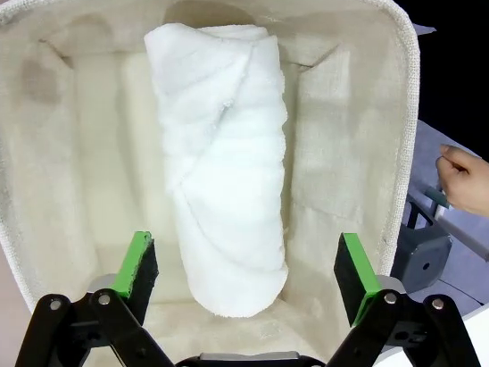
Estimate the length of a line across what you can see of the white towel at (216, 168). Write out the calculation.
Real span ≈ 7.4 cm
Endpoints: (165, 176), (283, 159)
Span in the image = sqrt((283 - 165)^2 + (176 - 159)^2) = 119 px
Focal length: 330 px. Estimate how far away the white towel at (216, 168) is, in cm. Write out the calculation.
Depth = focal length * real span / span in the image = 330 * 7.4 / 119 = 20.5 cm
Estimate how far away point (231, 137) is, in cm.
18.4
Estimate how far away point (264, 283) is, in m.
0.226
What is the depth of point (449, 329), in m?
0.074
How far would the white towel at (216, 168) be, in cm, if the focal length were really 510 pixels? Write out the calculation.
Depth = focal length * real span / span in the image = 510 * 7.4 / 119 = 31.7 cm
